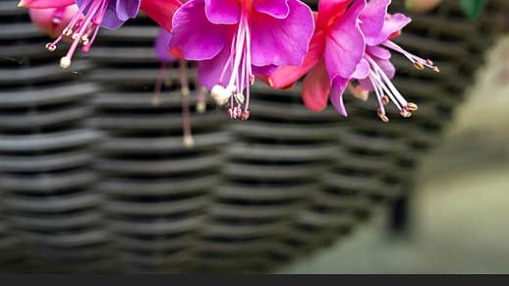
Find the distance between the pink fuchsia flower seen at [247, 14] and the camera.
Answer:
Around 39 centimeters.
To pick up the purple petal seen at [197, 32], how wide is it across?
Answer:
roughly 2 centimeters
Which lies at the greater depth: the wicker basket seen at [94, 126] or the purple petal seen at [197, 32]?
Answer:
Farther: the wicker basket
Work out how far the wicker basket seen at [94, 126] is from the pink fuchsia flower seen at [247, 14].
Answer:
About 19 centimeters apart.
